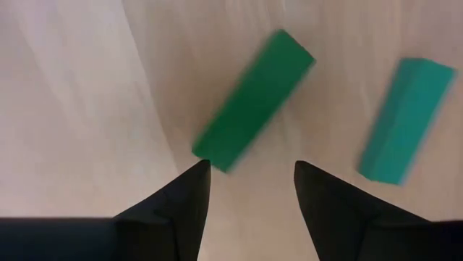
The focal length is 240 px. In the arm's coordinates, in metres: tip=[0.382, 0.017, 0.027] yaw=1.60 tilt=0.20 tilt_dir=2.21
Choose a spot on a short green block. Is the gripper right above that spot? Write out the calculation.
Short green block: at (272, 76)
Going straight down, the gripper lands at: (244, 157)
Error right in the picture ≈ 0.012 m
Error up in the picture ≈ 0.044 m
Picture right, in the arm's axes = (cos(yaw), sin(yaw)) = (cos(1.60), sin(1.60)) = (-0.029, 1.000)
Picture up, in the arm's axes = (-sin(yaw), cos(yaw)) = (-1.000, -0.029)
Move = error right · picture right + error up · picture up = 0.012 · (-0.029, 1.000) + 0.044 · (-1.000, -0.029) = (-0.044, 0.011) m
New position = tip + move = (0.382, 0.017) + (-0.044, 0.011) = (0.338, 0.028) m
Length of the move = √((-0.044)² + 0.011²) = 0.045 m
Lined up (within 0.02 m)? 0.045 ≥ 0.02, so no
